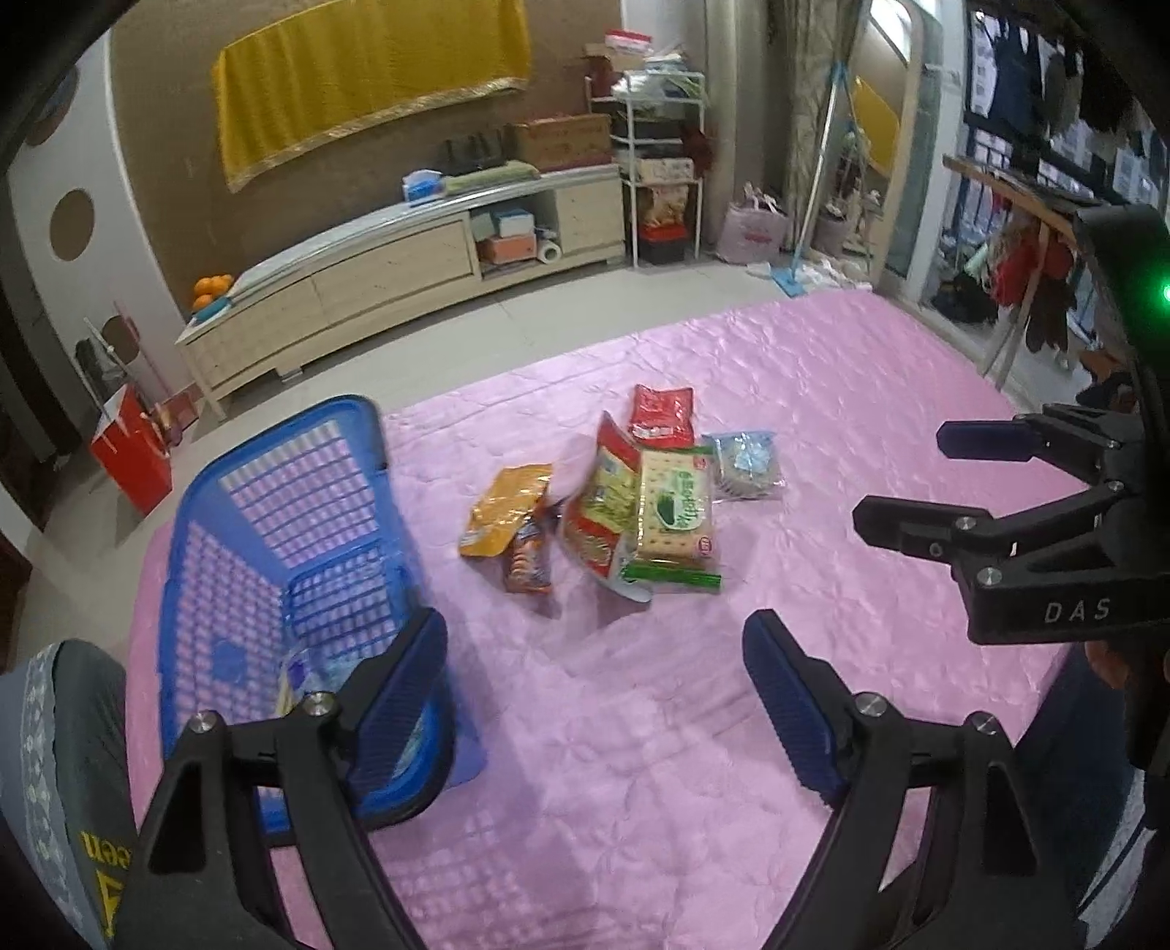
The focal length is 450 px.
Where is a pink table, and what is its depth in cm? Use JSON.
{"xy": [840, 409], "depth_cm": 42.0}
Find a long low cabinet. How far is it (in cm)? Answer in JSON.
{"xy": [394, 271], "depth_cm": 128.0}
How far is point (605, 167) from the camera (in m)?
1.336
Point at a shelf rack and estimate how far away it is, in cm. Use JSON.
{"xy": [657, 183], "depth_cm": 137.4}
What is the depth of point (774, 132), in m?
1.318
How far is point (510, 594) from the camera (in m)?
0.316
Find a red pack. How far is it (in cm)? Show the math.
Position in the image: (662, 416)
Endpoints: (630, 416), (693, 419)
Apparent span = √((693 - 630)² + (419 - 416)²) = 63 px
Real span ≈ 6.0 cm
Distance from the camera = focal length · real span / apparent span = 450 · 6.0 / 63 = 42.9 cm
